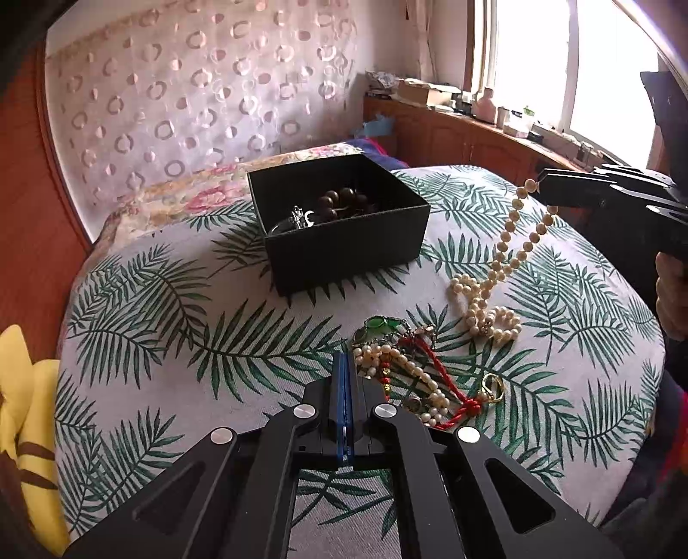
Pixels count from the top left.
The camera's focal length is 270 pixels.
Operator: depth from camera for the black open box at (340, 224)
Round it.
Robot: 17 centimetres
Operator: How far away does the wooden cabinet at (473, 138) sit from the point where this was shot? Round it.
Robot: 117 centimetres
Operator: Out of the spot at pixel (467, 397) and the spot at pixel (233, 122), which is closer in?
Robot: The spot at pixel (467, 397)
Operator: How far back from the lens is the spot at pixel (514, 399)? Round it.
Robot: 14 centimetres
Operator: What is the distance between the wooden cabinet at (473, 138) and the spot at pixel (233, 122), measured point to point? Round it.
Robot: 160 centimetres
Operator: farther from camera: the spot at pixel (325, 110) than the spot at pixel (420, 363)? Yes or no?
Robot: Yes
Operator: Estimate the distance from the camera to the spot at pixel (192, 456). Round it.
Robot: 5 centimetres
Operator: What's the distance from my viewpoint to the spot at pixel (326, 149)? Round it.
Robot: 128 centimetres
